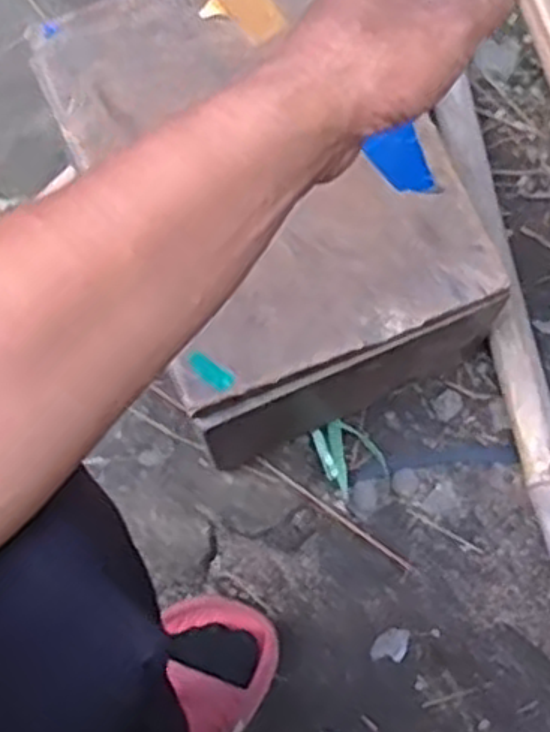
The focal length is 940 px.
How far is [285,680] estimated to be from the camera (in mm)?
741

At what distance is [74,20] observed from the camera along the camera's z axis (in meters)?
0.696

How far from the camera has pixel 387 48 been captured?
384 millimetres

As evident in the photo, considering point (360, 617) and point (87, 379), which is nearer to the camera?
point (87, 379)

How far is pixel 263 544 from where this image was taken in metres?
0.754

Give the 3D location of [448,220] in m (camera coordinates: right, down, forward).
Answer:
(0.121, -0.098, 0.652)

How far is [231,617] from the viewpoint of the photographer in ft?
2.425

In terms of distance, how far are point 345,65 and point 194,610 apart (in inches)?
19.26

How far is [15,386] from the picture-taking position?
1.041 feet

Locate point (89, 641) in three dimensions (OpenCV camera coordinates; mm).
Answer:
(-75, 114, 385)

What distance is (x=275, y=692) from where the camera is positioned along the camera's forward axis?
2.425ft

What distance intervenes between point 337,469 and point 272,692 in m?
0.188

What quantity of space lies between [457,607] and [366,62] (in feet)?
1.598

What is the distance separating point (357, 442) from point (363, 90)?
1.409 feet

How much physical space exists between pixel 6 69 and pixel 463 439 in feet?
1.701

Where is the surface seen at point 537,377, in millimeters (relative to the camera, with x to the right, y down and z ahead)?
(211, 11, 740)

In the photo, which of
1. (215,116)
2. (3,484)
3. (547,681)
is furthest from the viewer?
(547,681)

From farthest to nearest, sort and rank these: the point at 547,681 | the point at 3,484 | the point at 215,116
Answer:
the point at 547,681 → the point at 215,116 → the point at 3,484

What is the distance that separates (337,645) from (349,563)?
67 mm

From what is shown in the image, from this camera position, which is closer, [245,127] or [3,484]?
[3,484]

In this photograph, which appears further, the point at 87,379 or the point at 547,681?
the point at 547,681

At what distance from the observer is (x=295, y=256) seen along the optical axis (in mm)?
668

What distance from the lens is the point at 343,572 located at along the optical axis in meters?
0.753
